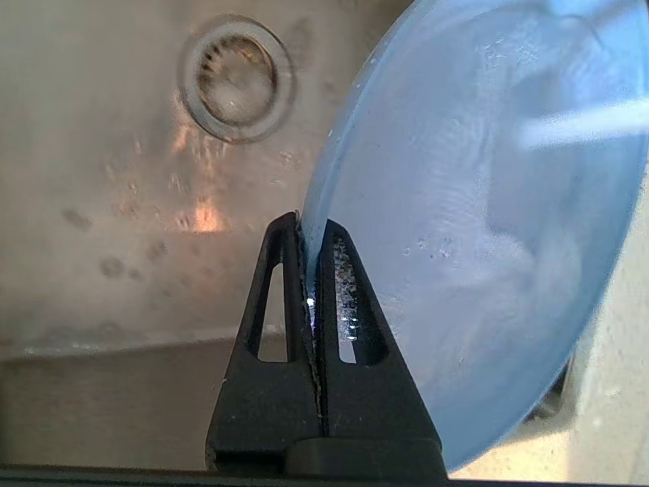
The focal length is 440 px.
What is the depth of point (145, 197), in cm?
42.5
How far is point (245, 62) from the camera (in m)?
0.429
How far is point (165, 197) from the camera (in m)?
0.431
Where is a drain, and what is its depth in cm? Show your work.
Position in the image: (234, 68)
Opposite edges: (194, 38), (279, 123)
Apparent span = √((279 − 194)² + (123 − 38)²) = 120 px
True span ≈ 11.5 cm
Depth = focal length × true span / apparent span = 440 × 11.5 / 120 = 42.2 cm
